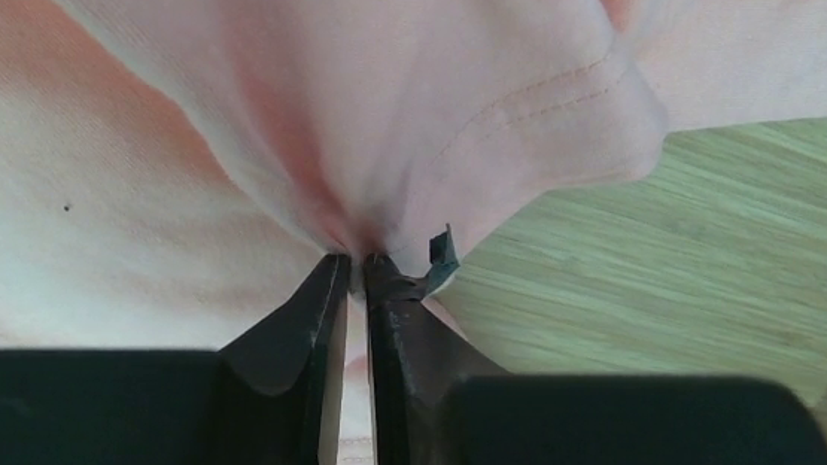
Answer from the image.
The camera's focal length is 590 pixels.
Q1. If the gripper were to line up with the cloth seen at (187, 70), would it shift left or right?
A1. left

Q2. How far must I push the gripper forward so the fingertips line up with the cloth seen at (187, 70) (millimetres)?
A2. 24 millimetres

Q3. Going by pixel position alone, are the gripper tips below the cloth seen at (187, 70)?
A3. yes

